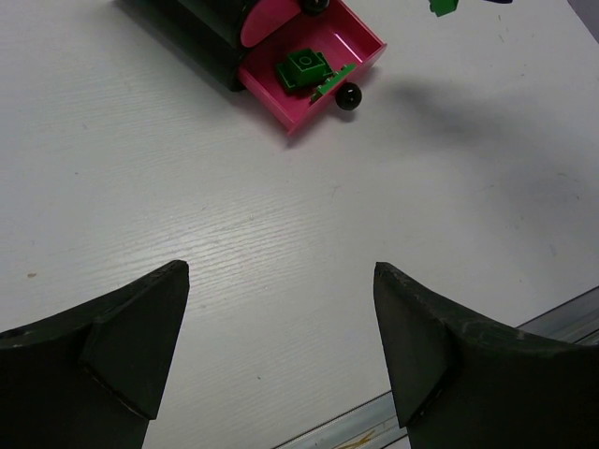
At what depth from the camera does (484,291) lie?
1.318 ft

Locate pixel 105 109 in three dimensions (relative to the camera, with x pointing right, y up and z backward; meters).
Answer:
(-0.194, 0.123, -0.378)

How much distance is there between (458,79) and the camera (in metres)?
0.50

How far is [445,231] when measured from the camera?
0.42 m

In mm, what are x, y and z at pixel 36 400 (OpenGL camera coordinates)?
(-45, -30, -64)

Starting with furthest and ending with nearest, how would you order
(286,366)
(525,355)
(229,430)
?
(286,366)
(229,430)
(525,355)

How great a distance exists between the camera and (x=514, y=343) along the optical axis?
0.07 m

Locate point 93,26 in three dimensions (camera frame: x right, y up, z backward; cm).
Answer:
(-22.3, 22.6, -40.7)

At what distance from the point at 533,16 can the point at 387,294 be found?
68.2 centimetres

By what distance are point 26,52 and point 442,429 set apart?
488 mm

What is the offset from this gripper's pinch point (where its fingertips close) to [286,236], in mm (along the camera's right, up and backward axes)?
(0, 9, -225)

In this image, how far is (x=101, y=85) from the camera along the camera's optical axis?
386mm

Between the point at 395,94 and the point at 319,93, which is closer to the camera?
the point at 319,93

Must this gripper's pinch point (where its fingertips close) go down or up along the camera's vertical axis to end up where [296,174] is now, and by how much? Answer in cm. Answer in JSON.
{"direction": "up", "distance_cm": 7.5}

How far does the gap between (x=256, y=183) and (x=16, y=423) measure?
334mm

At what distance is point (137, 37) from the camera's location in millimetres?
414

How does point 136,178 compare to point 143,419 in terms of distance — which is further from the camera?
point 136,178

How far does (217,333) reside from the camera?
33.0 cm

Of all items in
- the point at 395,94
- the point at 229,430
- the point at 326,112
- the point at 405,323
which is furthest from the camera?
the point at 395,94

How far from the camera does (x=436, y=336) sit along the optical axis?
0.08m

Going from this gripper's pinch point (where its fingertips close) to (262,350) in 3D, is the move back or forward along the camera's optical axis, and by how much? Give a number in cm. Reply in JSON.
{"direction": "forward", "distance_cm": 18.4}

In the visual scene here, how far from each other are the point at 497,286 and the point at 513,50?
374 mm

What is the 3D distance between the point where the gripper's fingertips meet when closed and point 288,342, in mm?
211

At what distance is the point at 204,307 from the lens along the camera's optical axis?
335mm

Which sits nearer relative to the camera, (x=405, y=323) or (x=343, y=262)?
(x=405, y=323)

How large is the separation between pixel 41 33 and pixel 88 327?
449 millimetres

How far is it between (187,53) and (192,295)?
270mm
